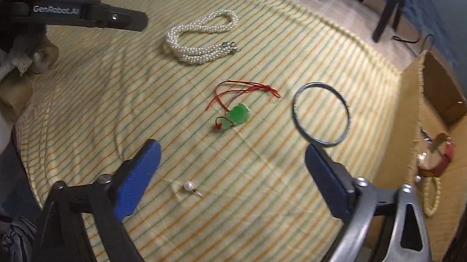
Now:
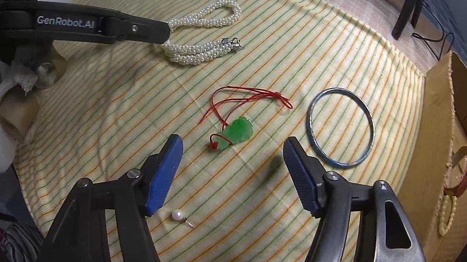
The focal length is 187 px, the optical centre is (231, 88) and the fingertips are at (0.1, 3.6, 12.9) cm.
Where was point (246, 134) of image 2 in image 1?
[244, 118]
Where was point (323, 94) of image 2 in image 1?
[306, 87]
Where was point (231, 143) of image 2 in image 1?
[233, 124]
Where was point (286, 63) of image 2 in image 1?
[275, 62]
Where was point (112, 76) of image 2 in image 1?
[126, 72]
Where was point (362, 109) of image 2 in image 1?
[340, 100]
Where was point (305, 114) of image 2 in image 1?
[291, 102]
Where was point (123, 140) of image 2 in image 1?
[139, 126]
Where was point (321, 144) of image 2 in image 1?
[305, 126]
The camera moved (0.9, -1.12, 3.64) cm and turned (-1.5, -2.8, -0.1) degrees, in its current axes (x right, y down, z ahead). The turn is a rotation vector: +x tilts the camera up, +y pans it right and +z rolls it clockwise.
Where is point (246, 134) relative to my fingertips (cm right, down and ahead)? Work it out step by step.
Same point in image 1: (244, 118)
Lens distortion: small
Corrected for the turn = (244, 118) rotated by (1.5, 2.8, 0.1) degrees = (253, 113)
Parallax in y = 113 - 134 = -21 px
Pixels from centre = 113 - 88 = 25 px
Depth = (focal length * move down - pixels from centre * move ahead) / parallax = (187 * (-1.12) - 25 * 3.64) / (-21) = (-209.44 - 91) / (-21) = -300.44 / (-21) = 14.3 cm
Right of the camera = (x - centre x) * depth / focal length = (246 - 231) * 14.3 / 187 = 1.1 cm
Down from the camera = (y - centre y) * depth / focal length = (134 - 88) * 14.3 / 187 = 3.5 cm
Offset = (right, down, depth) - fingertips = (1.1, 3.5, 14.3) - (0.1, 3.6, 12.9) = (1.0, -0.1, 1.4) cm
Would closing now pinch that exact spot? maybe
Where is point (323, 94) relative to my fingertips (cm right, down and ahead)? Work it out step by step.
Same point in image 1: (306, 87)
Lens distortion: small
Corrected for the turn = (306, 87) rotated by (1.5, 2.8, 0.1) degrees = (317, 82)
Parallax in y = 82 - 94 = -12 px
Pixels from centre = 82 - 88 = -6 px
Depth = (focal length * move down - pixels from centre * move ahead) / parallax = (187 * (-1.12) - (-6) * 3.64) / (-12) = (-209.44 - (-21.84)) / (-12) = -187.6 / (-12) = 15.6 cm
Right of the camera: about 8.4 cm
Down from the camera: about 0.6 cm
Offset = (right, down, depth) - fingertips = (8.4, 0.6, 15.6) - (0.1, 3.6, 12.9) = (8.3, -3.0, 2.7) cm
Would closing now pinch that exact spot? no
